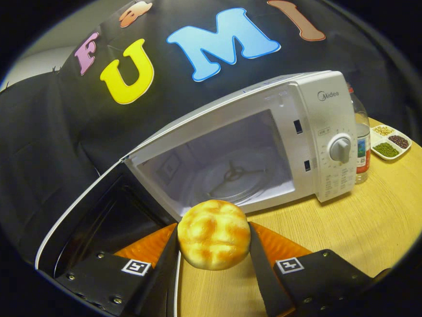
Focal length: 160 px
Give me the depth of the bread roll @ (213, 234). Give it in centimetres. Maybe 10.5 centimetres.
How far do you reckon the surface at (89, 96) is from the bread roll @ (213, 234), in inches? About 36.9 inches, straight-line.
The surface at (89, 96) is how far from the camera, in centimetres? That's 59.8 centimetres.
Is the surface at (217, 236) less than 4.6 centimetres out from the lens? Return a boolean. False
